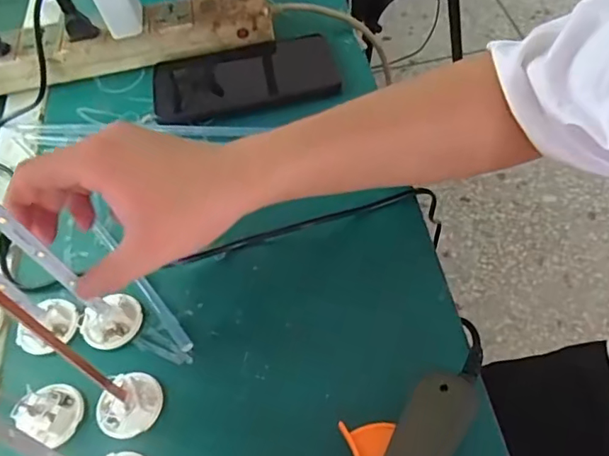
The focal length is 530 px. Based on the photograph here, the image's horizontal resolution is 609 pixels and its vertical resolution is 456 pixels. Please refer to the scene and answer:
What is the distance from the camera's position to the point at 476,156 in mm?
349

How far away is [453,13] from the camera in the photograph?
46.30 inches

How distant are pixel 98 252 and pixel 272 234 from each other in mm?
135

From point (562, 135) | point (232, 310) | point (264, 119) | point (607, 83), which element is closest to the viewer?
point (607, 83)

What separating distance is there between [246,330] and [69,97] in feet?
1.001

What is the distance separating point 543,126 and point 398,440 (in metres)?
0.205

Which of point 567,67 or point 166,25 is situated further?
point 166,25

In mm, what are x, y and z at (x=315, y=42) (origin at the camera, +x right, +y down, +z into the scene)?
(12, -177, 508)

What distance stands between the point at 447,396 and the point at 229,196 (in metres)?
0.166

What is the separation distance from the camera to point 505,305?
3.682ft

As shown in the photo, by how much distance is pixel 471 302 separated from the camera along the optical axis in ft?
3.735

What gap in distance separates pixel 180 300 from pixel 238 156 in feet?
0.422

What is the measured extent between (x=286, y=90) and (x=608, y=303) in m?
0.923

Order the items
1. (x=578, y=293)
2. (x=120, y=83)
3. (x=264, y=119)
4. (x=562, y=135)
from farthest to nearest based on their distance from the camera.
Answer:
(x=578, y=293), (x=120, y=83), (x=264, y=119), (x=562, y=135)

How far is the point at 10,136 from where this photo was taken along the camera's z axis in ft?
1.629

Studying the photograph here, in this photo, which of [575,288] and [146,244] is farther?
[575,288]

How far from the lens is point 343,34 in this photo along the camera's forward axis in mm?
518

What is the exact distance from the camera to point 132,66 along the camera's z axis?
52.5cm

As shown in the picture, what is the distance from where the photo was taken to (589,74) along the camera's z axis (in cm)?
29.0

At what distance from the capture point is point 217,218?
1.006ft

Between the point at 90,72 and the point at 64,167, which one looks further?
the point at 90,72

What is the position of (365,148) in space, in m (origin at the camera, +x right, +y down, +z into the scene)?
(0.037, -0.048, 0.318)

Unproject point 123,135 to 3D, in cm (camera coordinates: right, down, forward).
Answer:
(-9.9, -5.2, 30.5)
